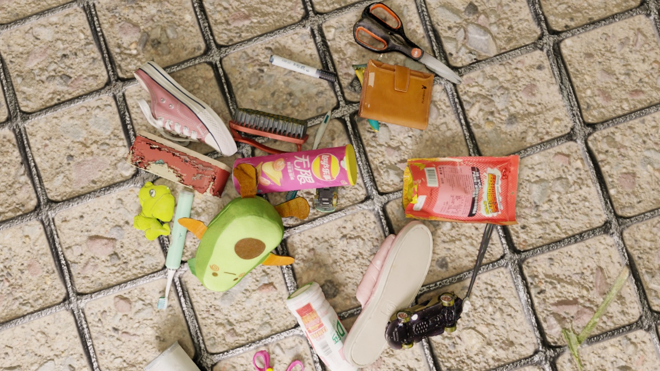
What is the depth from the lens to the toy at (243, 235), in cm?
82.6
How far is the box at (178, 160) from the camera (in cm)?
84.8
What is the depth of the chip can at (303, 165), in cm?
83.2
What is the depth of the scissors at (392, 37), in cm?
87.9
